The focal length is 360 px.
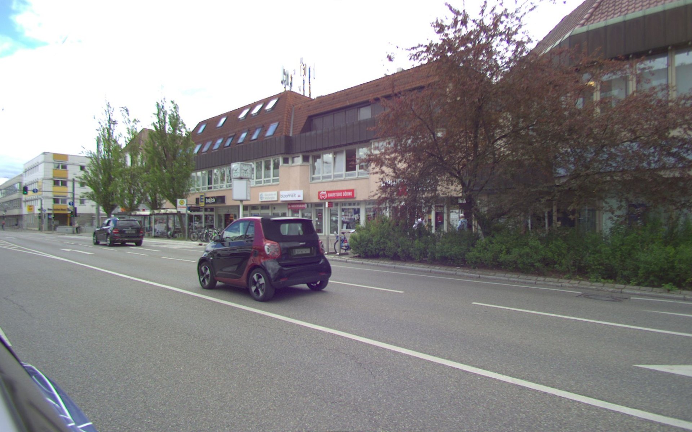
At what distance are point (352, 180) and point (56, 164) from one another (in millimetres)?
72527

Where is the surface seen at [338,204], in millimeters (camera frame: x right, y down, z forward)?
(-135, -855, 30672)

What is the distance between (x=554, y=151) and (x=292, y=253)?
7.75 metres

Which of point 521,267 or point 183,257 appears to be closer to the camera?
point 521,267

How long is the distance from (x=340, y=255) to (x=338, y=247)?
148 mm

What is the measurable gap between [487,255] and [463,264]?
0.93 m

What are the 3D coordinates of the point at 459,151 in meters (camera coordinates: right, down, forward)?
(4.11, -2.15, 12.46)

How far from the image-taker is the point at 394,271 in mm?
11154

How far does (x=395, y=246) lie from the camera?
13112mm

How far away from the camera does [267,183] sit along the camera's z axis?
32.1 metres

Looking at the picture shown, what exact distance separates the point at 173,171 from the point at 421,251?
27.5 m

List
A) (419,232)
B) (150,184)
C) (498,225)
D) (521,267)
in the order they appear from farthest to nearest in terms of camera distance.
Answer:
(150,184) > (419,232) > (498,225) > (521,267)

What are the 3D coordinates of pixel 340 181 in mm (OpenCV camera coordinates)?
(-40, -2518, 27627)

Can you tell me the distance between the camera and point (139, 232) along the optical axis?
22.0m

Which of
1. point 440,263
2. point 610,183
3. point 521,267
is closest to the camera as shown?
point 610,183

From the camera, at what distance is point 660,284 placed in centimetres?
779

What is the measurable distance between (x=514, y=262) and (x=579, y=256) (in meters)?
1.53

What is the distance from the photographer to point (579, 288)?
26.9ft

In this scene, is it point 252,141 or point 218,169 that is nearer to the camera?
point 252,141

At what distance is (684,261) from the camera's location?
7502 mm

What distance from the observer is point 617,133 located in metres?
8.32

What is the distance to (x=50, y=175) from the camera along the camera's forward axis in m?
70.4

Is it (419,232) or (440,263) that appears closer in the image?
(440,263)
